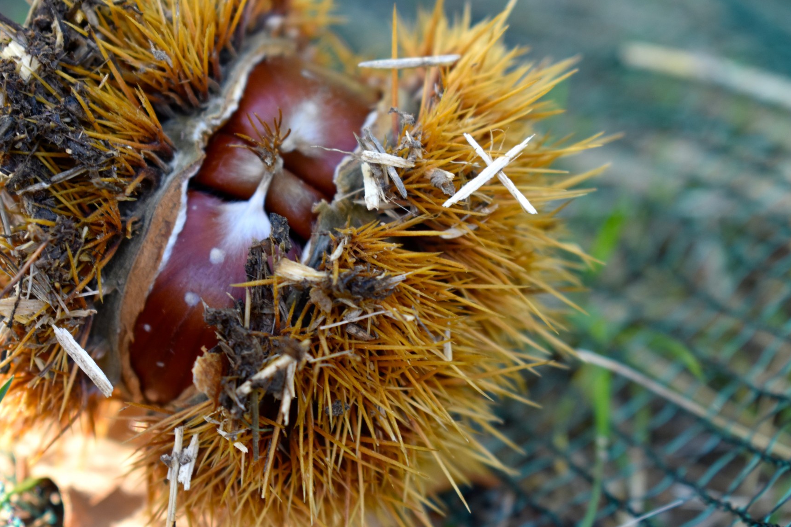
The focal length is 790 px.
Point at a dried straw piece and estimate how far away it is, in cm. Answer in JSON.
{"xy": [411, 62], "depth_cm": 9.3}
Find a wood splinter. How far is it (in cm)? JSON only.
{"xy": [172, 507], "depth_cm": 8.1}
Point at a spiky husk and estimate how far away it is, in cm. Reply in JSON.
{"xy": [411, 339], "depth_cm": 8.3}
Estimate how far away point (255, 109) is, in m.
0.09
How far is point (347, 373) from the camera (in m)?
0.08
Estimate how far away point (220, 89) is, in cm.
9.4
